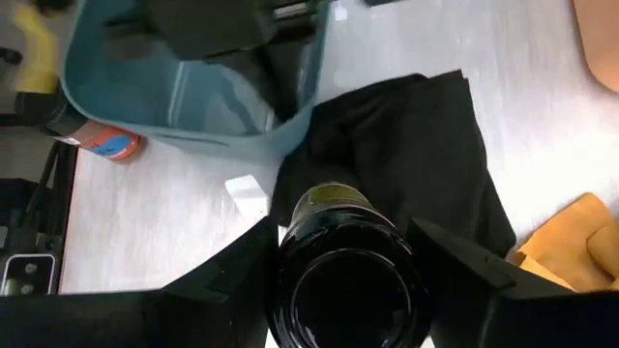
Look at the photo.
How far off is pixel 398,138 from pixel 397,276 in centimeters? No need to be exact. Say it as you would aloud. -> twenty-two centimetres
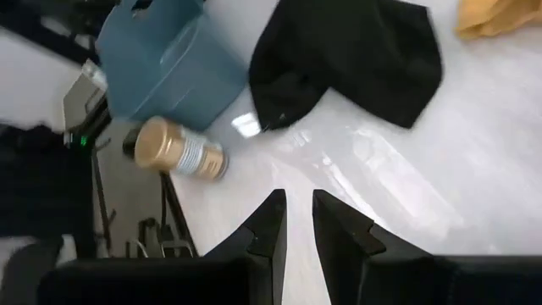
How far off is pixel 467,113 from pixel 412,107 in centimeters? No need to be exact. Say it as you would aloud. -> five centimetres
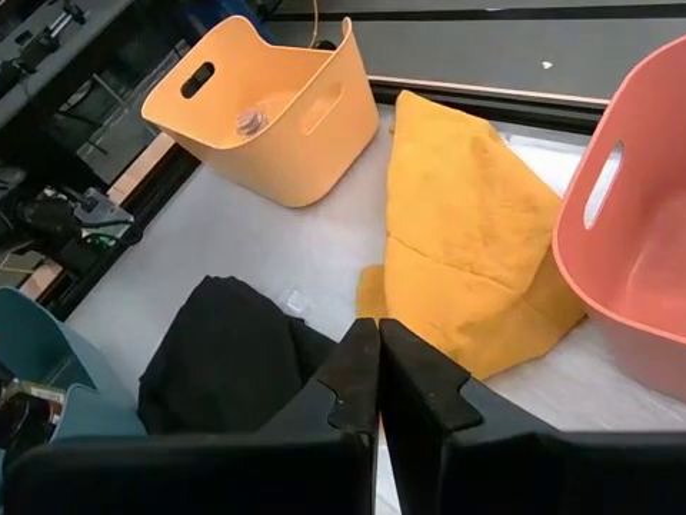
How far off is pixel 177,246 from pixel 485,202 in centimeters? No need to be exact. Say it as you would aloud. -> forty centimetres
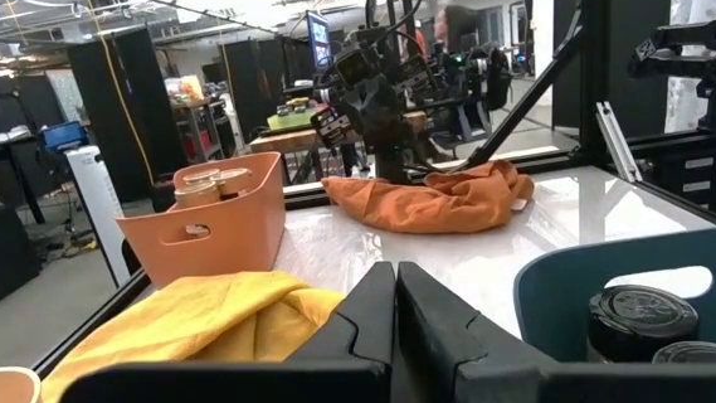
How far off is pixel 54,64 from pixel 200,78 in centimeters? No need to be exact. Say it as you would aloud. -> one hundred forty-eight centimetres
